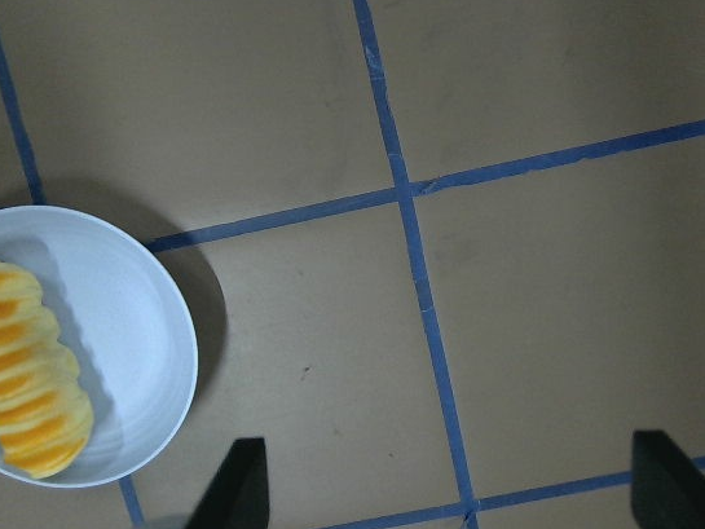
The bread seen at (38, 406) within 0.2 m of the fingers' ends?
No
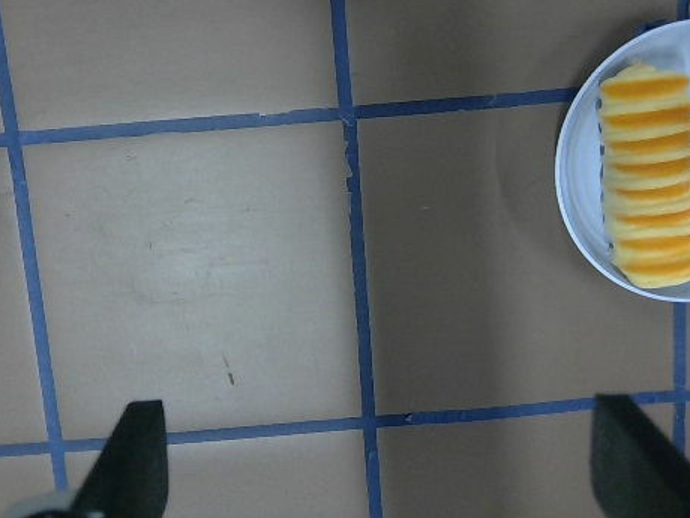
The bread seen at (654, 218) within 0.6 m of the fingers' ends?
Yes
